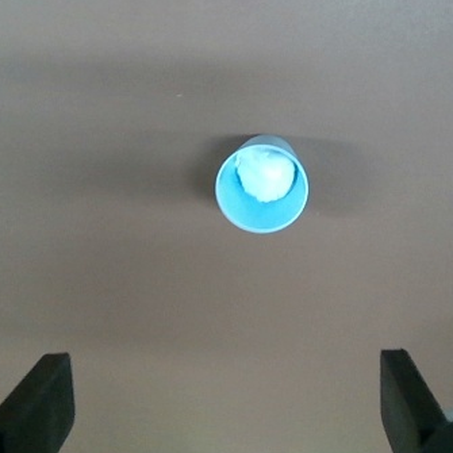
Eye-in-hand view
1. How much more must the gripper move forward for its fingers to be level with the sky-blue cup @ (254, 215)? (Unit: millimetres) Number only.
314
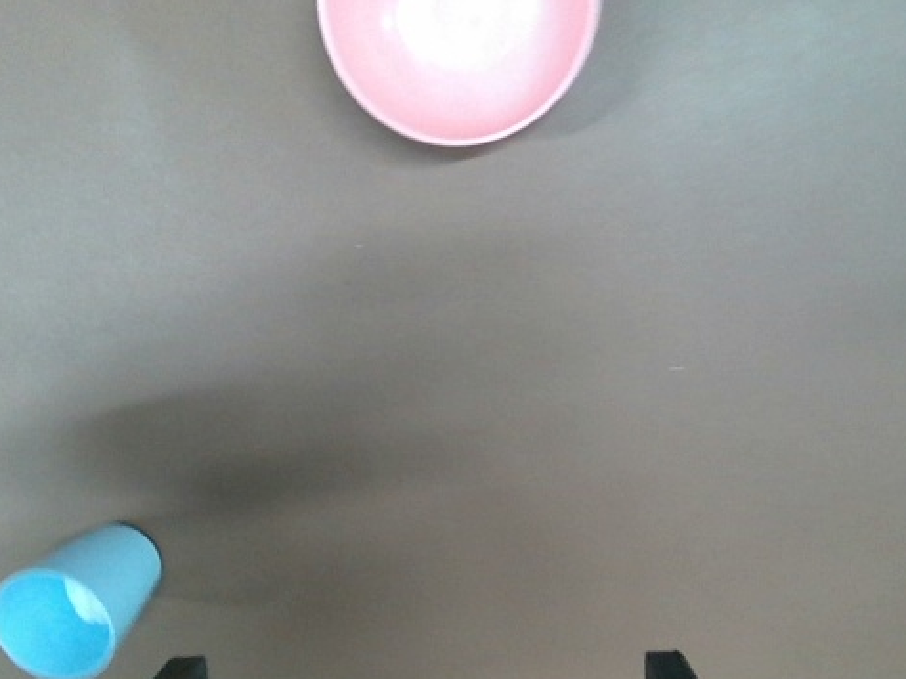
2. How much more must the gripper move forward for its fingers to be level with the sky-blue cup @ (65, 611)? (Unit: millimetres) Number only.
308
